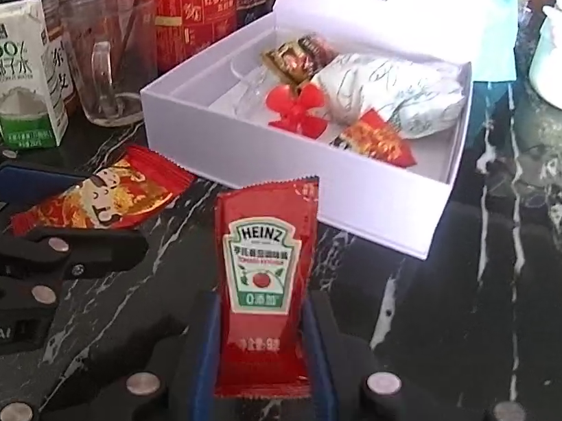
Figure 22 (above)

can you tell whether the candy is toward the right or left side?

left

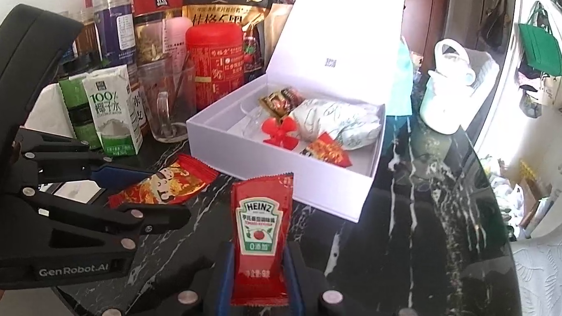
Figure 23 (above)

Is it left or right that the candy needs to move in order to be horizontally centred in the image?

right

